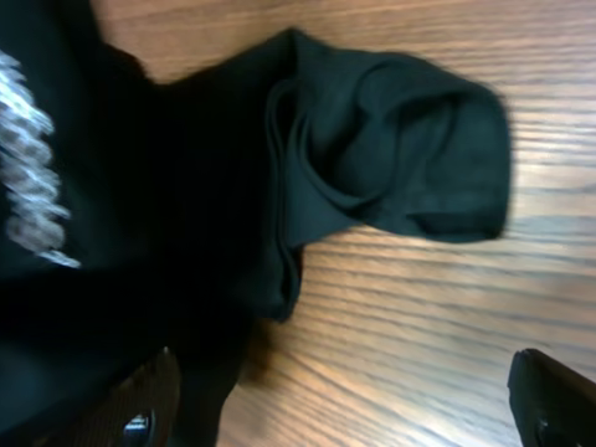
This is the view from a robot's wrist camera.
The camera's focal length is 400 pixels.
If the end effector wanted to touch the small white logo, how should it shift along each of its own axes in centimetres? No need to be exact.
10 cm left; 5 cm up; 6 cm forward.

